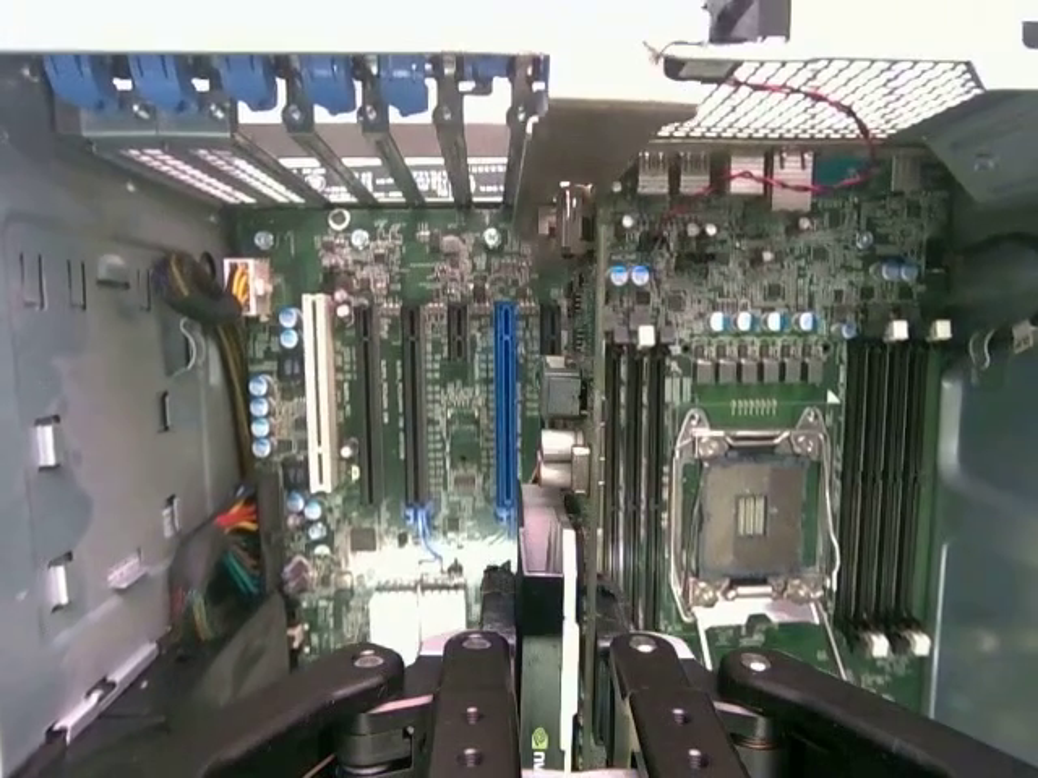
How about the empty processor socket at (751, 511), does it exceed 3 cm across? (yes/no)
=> Yes
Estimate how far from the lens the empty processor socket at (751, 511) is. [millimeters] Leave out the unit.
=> 302
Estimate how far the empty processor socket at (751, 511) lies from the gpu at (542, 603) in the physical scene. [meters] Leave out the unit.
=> 0.208
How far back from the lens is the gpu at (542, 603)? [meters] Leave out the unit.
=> 0.124
